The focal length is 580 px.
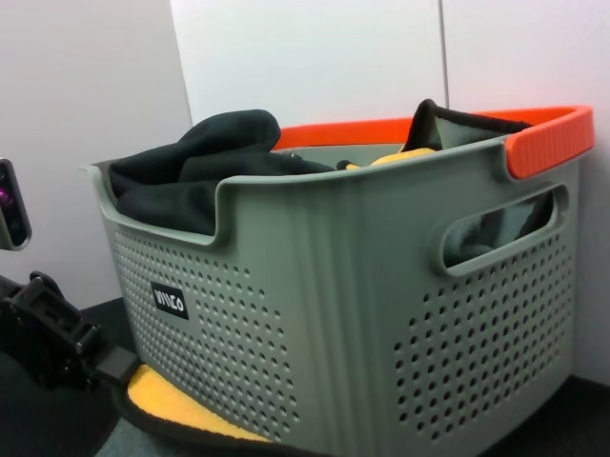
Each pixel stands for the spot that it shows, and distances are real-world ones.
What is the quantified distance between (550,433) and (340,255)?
0.226 m

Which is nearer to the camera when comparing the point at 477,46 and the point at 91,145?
the point at 477,46

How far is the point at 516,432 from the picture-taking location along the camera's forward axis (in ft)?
1.295

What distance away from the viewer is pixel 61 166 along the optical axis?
2.198ft

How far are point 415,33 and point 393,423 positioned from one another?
1.233ft

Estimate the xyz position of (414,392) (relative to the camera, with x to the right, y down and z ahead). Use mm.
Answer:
(57, 91, 323)

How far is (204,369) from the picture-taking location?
0.412m

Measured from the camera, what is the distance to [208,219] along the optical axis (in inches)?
14.28

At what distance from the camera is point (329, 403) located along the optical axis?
31.7 cm

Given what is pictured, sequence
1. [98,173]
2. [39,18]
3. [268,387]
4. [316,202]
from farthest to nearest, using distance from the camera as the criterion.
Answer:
[39,18] → [98,173] → [268,387] → [316,202]

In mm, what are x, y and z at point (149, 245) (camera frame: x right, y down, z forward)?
(-117, 11, 417)

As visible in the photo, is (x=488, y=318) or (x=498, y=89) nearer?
(x=488, y=318)

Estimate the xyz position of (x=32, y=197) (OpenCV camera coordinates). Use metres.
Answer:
(-0.313, -0.036, 0.655)

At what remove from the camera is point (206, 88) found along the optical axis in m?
0.781

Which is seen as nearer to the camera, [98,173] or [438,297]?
[438,297]

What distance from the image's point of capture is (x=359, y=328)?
298 millimetres

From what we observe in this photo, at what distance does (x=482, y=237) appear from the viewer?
381mm

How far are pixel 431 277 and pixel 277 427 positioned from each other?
136 mm

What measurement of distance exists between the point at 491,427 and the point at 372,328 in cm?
13.5

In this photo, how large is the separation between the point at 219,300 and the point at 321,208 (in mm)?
119

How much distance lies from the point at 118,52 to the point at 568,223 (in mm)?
554

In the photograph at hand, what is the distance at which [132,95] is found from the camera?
0.724m

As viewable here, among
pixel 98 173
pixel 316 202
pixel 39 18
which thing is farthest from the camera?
pixel 39 18
